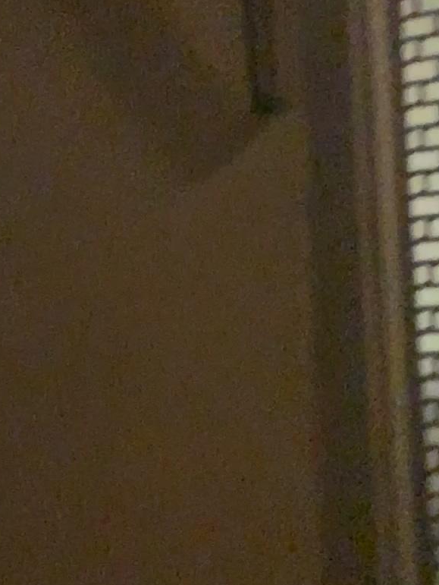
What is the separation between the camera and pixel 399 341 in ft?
10.6

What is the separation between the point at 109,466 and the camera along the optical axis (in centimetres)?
363

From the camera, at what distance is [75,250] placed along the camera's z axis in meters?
3.71

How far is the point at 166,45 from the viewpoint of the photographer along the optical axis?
3.53m

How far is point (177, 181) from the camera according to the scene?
350cm

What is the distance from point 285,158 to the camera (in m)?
3.29

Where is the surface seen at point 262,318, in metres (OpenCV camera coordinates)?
(0.12, 0.07, 3.35)

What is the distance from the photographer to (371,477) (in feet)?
10.5

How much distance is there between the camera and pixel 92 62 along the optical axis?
12.1 ft

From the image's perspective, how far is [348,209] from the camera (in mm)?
3263
